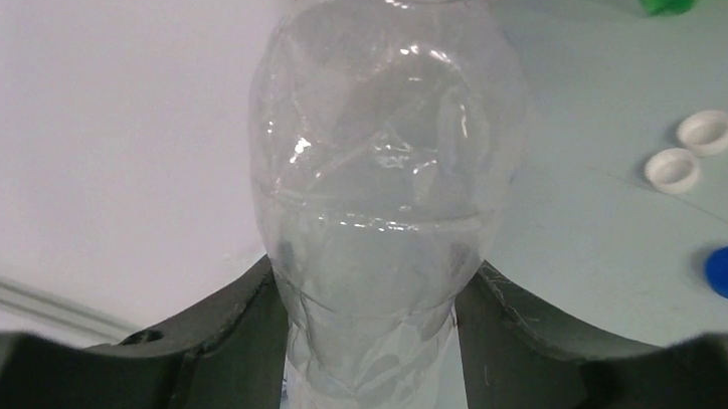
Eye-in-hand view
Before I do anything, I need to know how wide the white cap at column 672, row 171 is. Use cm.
About 3.3 centimetres.
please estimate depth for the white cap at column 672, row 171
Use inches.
It's 12.0 inches away.
